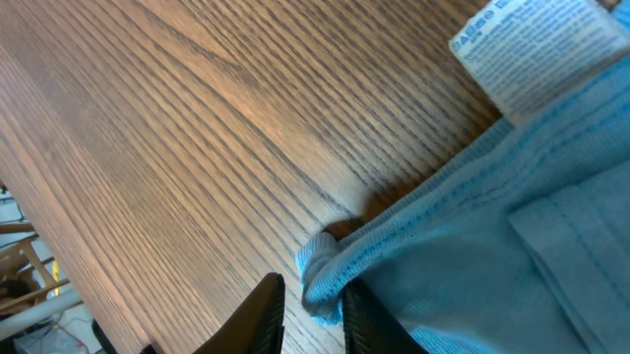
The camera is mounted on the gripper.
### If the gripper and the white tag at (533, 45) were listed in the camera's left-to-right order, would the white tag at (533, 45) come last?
yes

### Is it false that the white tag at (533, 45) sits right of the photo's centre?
no

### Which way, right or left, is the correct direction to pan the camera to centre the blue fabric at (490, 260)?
right

